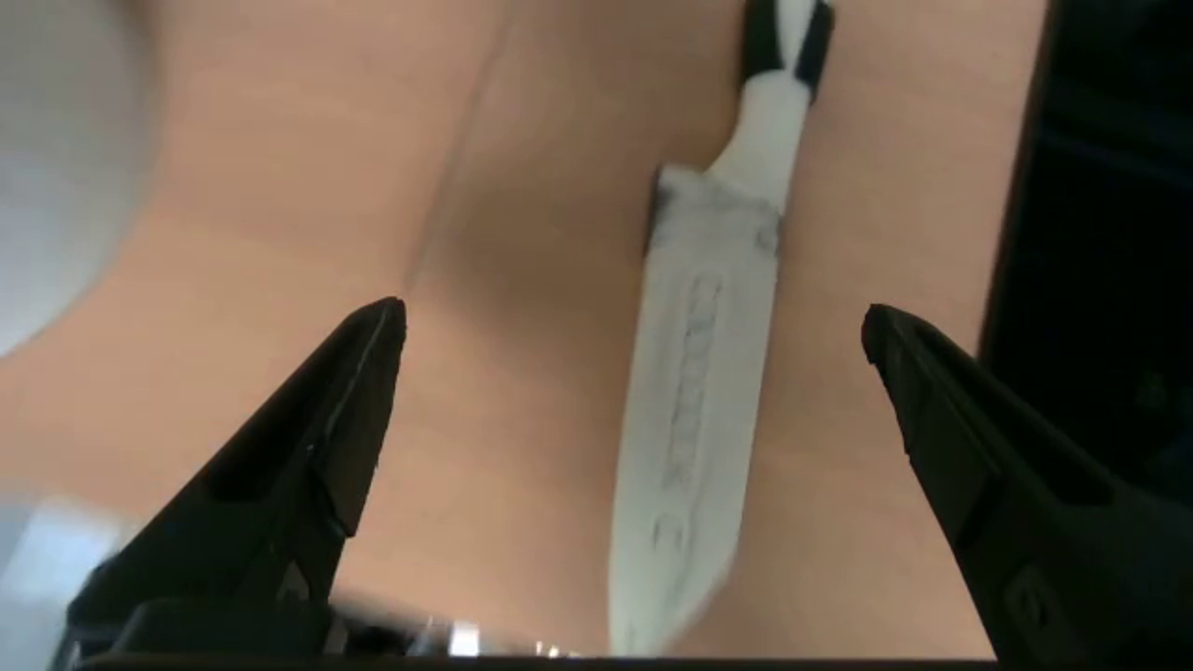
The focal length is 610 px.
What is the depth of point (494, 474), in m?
0.192
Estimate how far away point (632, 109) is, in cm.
21.8
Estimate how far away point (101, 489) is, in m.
0.185
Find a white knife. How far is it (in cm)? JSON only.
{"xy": [722, 204], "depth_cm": 20.9}
